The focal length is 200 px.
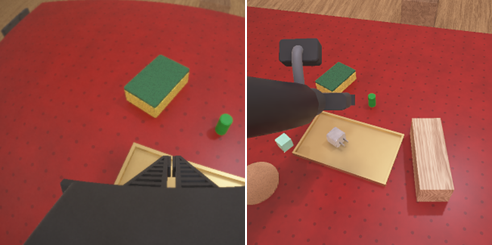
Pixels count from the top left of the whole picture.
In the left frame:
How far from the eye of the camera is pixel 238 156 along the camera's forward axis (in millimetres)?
251

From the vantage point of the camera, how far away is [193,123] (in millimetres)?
291

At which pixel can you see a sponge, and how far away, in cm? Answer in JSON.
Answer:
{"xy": [156, 85], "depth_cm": 29.8}

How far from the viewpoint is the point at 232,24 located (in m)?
0.410

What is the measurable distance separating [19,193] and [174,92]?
0.974 ft

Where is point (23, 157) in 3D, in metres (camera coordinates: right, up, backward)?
(-0.169, -0.058, -0.312)

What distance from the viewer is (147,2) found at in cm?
50.9

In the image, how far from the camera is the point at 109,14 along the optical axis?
1.621 feet

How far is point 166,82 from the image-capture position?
29.8 centimetres

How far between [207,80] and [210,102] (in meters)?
0.051

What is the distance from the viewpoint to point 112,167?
28.0 centimetres

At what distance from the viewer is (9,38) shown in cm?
53.5

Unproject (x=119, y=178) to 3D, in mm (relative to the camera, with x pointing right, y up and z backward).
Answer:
(-6, -73, -259)

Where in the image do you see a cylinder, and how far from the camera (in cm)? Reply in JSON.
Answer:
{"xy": [223, 124], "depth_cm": 24.8}
